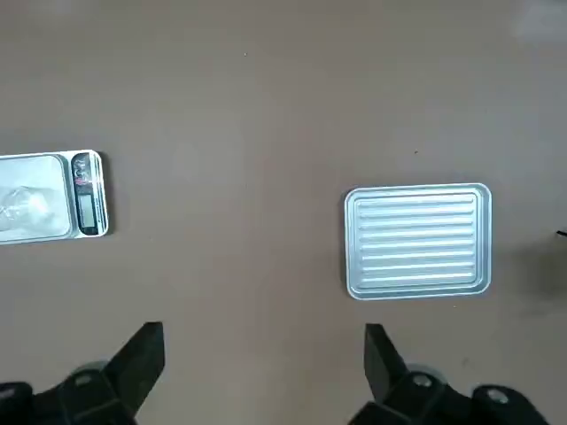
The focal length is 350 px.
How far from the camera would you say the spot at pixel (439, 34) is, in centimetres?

I'd say 57.6 centimetres.

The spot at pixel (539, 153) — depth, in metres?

Depth: 0.597 metres.

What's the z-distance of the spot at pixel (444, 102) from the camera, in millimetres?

It's roughly 587 millimetres from the lens.

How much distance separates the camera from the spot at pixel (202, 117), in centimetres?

Its depth is about 58.5 centimetres.

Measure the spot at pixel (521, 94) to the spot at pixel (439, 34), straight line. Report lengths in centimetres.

approx 17.5 centimetres

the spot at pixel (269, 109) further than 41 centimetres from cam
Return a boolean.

True

